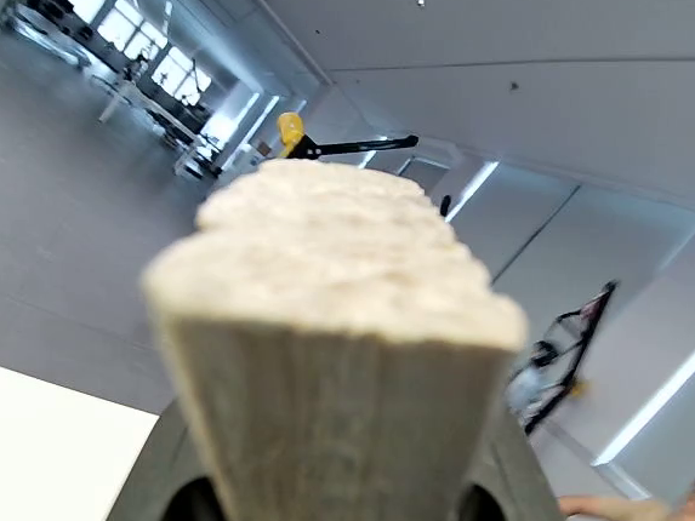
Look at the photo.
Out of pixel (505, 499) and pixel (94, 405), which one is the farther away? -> pixel (94, 405)
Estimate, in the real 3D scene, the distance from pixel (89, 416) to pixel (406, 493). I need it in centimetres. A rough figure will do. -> ~47 cm
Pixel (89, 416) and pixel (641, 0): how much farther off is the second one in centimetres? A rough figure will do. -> ~125 cm
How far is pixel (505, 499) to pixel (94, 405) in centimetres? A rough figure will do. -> ~49 cm
